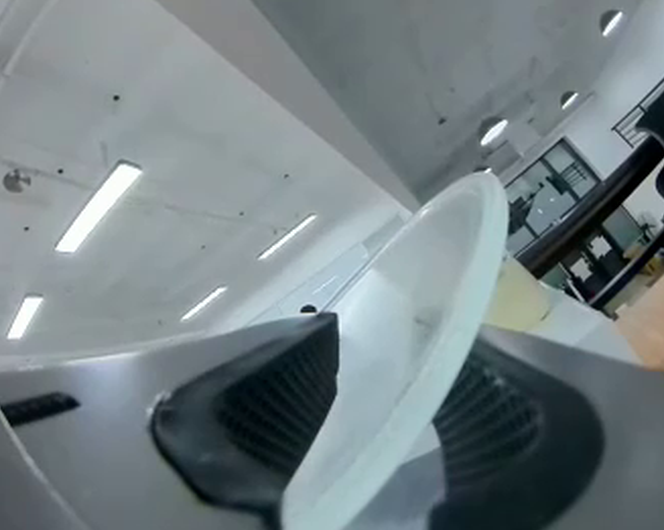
- How much distance separates the camera from point 340,51? Use feet. Roughly is fine. Number only.
= 7
- What's the depth of point 356,31 in this frame? Use feet. Roughly is fine. Number only.
= 6
- Depth of point 309,212 from the viewer? Use feet. Roughly is fine. Number only.
= 15
- Give me the range from the camera to point 124,250. Use feet. Roughly is fine. Number only.
= 11
- For my depth test, please say which of point 197,163 and point 224,74 is the farther object.
= point 197,163
- How far from the camera would you say point 293,133 is? Use feet. Roughly is fine. Number only.
= 10
